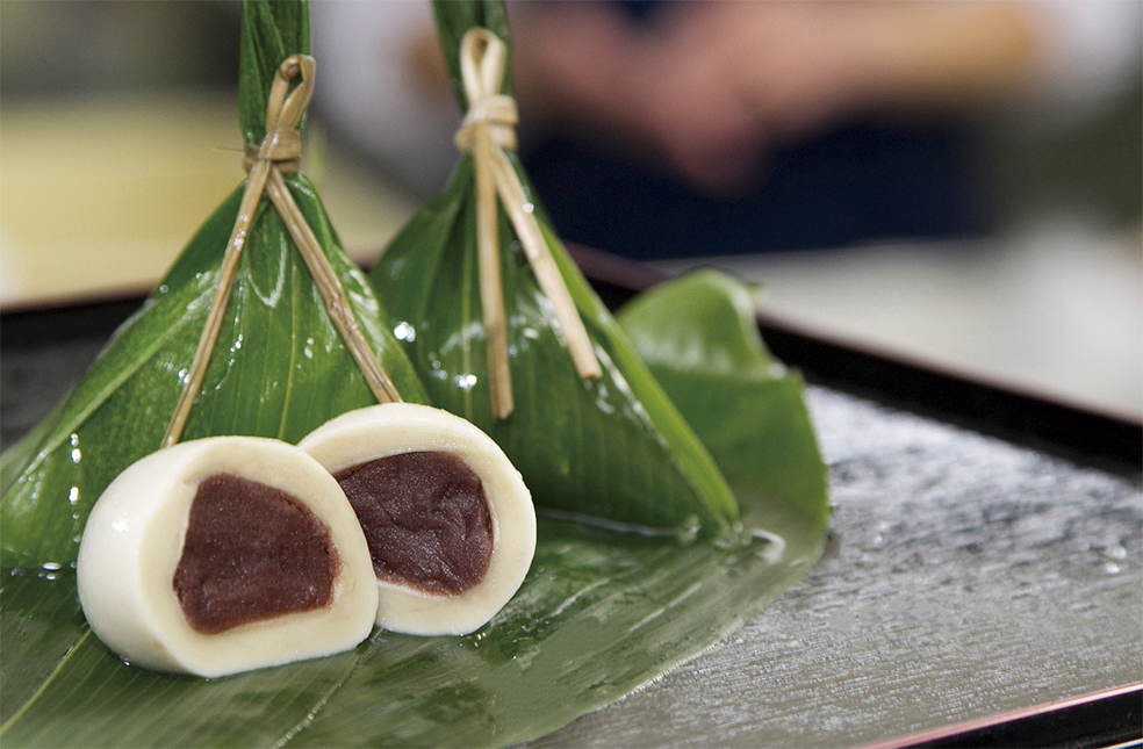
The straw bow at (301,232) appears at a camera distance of 23.9 cm.
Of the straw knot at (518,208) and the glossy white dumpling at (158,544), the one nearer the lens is the glossy white dumpling.
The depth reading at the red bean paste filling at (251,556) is 21.3 cm.
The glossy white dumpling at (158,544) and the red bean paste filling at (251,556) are 1.3 cm apart.
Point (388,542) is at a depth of 22.4 cm.
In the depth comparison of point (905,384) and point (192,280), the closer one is point (192,280).
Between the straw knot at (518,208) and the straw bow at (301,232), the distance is 3.9 cm.
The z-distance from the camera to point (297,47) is 23.6 cm.
